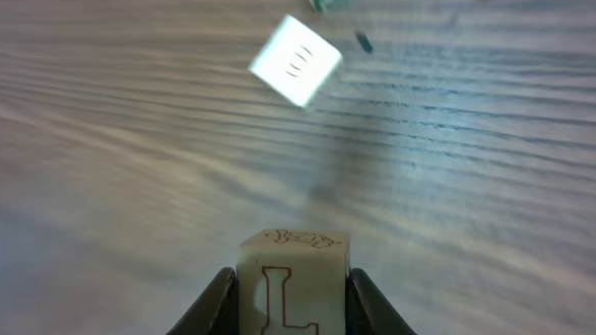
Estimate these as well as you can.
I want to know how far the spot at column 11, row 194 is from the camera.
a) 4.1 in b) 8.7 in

b

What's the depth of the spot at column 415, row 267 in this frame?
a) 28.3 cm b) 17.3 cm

b

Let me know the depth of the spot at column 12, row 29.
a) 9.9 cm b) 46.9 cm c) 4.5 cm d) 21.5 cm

d

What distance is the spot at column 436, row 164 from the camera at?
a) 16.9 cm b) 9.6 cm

a

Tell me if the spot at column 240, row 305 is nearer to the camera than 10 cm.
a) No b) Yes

b

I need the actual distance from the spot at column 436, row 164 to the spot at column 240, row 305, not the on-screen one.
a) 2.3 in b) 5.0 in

b

